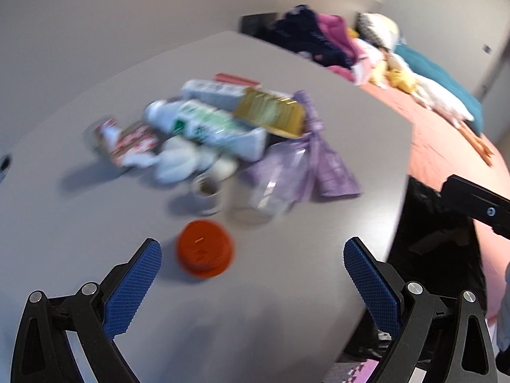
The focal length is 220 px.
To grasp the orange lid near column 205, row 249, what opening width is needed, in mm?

42 mm

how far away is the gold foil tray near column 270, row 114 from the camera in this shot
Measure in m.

0.201 m

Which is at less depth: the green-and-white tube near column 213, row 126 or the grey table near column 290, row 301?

the grey table

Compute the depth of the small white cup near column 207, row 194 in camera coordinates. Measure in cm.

19.4 cm

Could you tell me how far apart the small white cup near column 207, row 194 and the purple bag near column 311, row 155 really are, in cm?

11.6 cm

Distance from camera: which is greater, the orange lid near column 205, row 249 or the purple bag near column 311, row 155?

the purple bag

